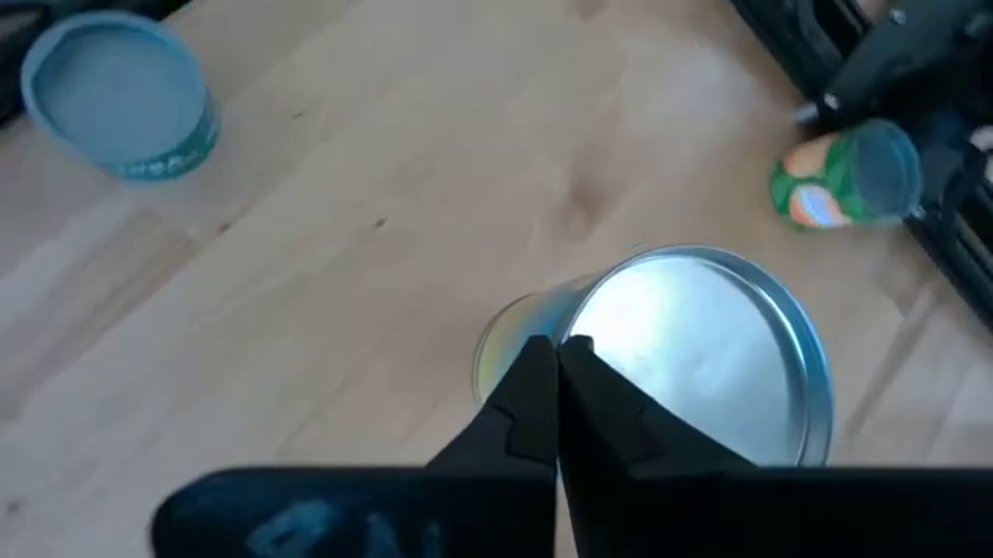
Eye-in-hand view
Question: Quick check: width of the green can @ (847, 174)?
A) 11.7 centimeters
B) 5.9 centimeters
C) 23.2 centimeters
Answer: B

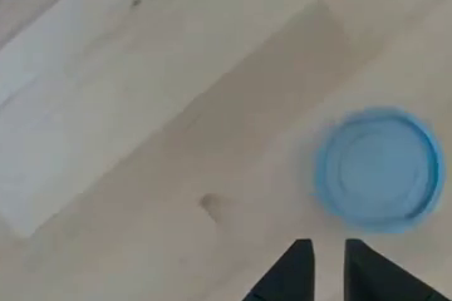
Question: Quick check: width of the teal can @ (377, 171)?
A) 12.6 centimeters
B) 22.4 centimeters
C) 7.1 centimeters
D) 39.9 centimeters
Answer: C

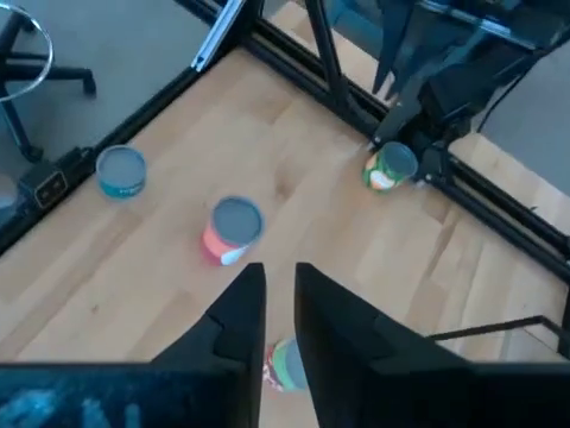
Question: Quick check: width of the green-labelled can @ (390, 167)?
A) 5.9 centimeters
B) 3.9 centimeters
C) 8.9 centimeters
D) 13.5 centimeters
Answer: A

